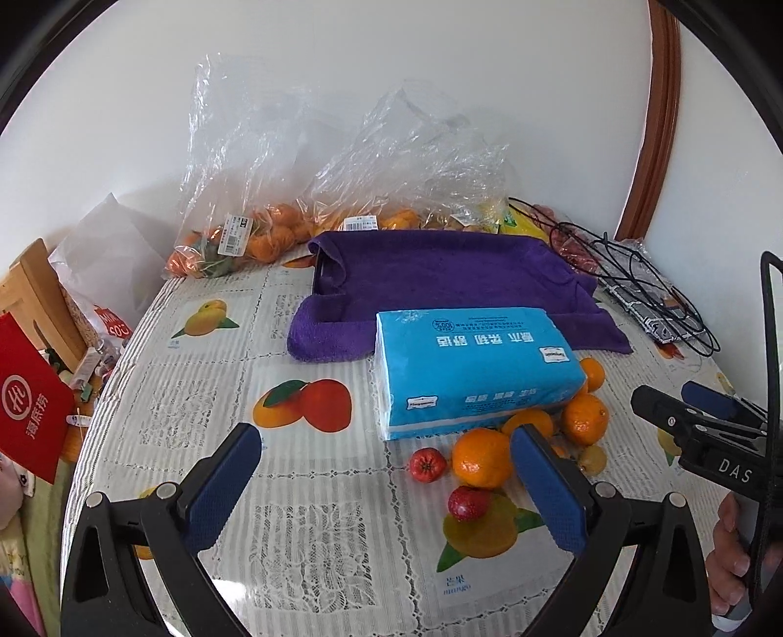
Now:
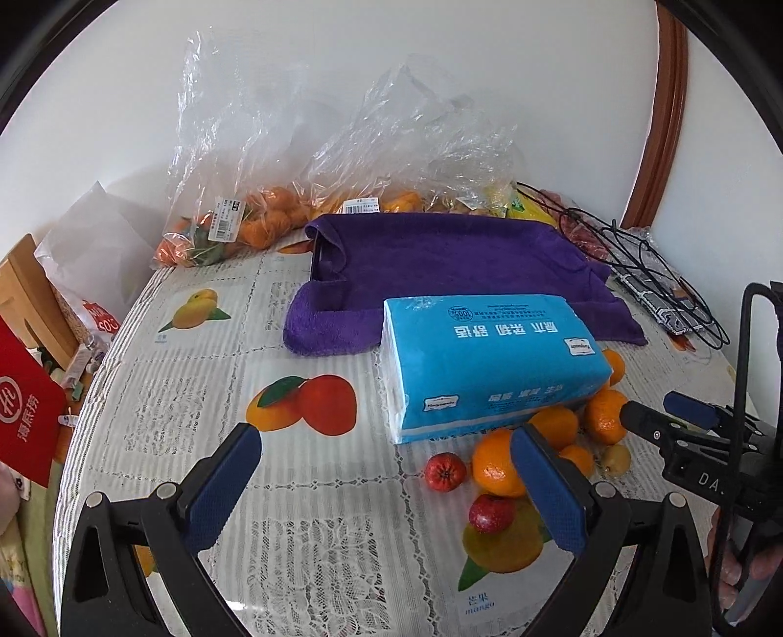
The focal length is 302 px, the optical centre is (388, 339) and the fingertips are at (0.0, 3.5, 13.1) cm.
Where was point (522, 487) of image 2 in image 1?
[495, 480]
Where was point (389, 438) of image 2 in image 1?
[379, 435]
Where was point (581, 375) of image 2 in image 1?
[554, 380]
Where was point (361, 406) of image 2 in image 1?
[356, 407]
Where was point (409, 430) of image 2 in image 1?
[395, 427]
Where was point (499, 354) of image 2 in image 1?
[477, 361]
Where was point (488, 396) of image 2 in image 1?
[464, 397]
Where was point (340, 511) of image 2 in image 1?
[334, 498]
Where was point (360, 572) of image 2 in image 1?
[349, 551]
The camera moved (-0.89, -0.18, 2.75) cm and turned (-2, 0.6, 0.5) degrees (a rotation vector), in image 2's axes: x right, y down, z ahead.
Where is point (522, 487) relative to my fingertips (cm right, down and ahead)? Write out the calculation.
Same point in image 1: (495, 480)
Lens distortion: too large to triangulate
Estimated depth ~ 14.2 cm
Right of the camera ~ 7.5 cm
Down from the camera ~ 8.2 cm
From the fingertips = (right, down, depth) - fingertips = (7.5, 8.2, 14.2) - (0.0, 3.5, 13.1) = (7.5, 4.7, 1.1) cm
Would the fingertips close on that exact spot? no
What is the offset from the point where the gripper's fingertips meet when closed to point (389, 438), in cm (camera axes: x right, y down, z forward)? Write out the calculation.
Same point in image 1: (379, 435)
Lens distortion: small
With the camera's turn undone = (379, 435) rotated by (2, -0.6, -0.5) degrees = (377, 424)
Disparity in y = 424 - 438 = -14 px
Pixels from centre = 424 - 339 = 85 px
Depth = (focal length * move down - pixels from centre * move ahead) / disparity = (302 * (-0.18) - 85 * 2.75) / (-14) = (-54.36 - 233.75) / (-14) = -288.11 / (-14) = 20.6 cm
Right of the camera ~ 0.1 cm
Down from the camera ~ 7.0 cm
From the fingertips = (right, down, depth) - fingertips = (0.1, 7.0, 20.6) - (0.0, 3.5, 13.1) = (0.1, 3.5, 7.5) cm
Would the fingertips close on that exact spot? no
